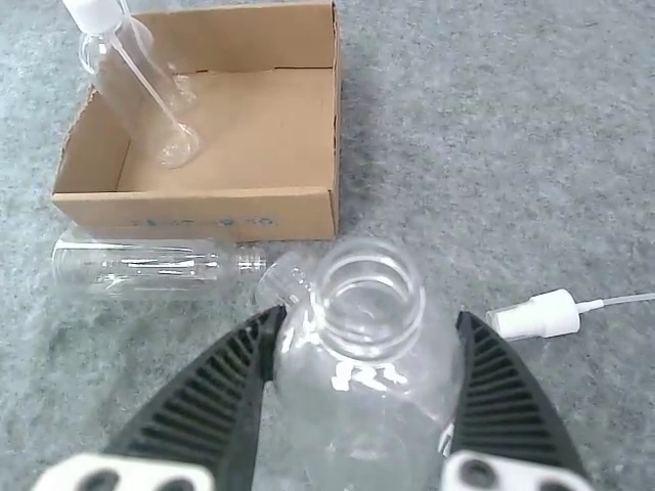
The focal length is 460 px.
Query: Depth to the spot at x=278, y=308, please. Answer in a sentence.
Result: In camera coordinates, the spot at x=278, y=308 has a depth of 129mm.
Query: What is the depth value of the spot at x=598, y=315? Answer in a sentence.
Result: The depth at the spot at x=598, y=315 is 272mm.
Query: Which one is closer to the lens, the cardboard box @ x=206, y=212 or the uncapped bottle @ x=363, y=358, in this image? Answer in a sentence.
Result: Between the cardboard box @ x=206, y=212 and the uncapped bottle @ x=363, y=358, the one closer to the camera is the uncapped bottle.
Query: Can you tell how far the spot at x=71, y=34 is from the camera? Answer in a sentence.
Result: In this image, the depth of the spot at x=71, y=34 is roughly 439mm.
Query: Between the uncapped bottle @ x=363, y=358 and the cardboard box @ x=206, y=212, what's the distance? Answer in a sentence.
Result: The Euclidean distance from the uncapped bottle @ x=363, y=358 to the cardboard box @ x=206, y=212 measures 177mm.
Query: Give the 3D distance separating the spot at x=278, y=308 and the spot at x=598, y=315. Tell me briefly.
Result: Straight-line distance, the spot at x=278, y=308 to the spot at x=598, y=315: 223mm.
Query: Measured from the camera, is the spot at x=49, y=23 farther than the spot at x=273, y=110? Answer yes or no.
Result: yes
